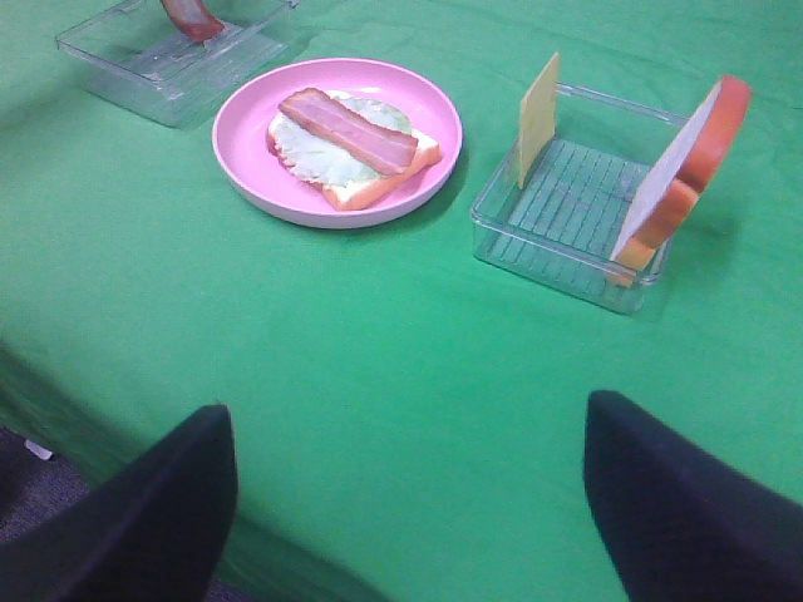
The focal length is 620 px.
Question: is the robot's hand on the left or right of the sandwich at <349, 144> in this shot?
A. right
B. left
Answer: A. right

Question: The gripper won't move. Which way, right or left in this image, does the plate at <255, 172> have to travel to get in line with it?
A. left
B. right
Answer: B. right

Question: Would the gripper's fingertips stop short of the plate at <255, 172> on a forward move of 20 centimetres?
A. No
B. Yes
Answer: B. Yes

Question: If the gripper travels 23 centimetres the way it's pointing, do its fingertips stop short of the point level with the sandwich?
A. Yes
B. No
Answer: A. Yes

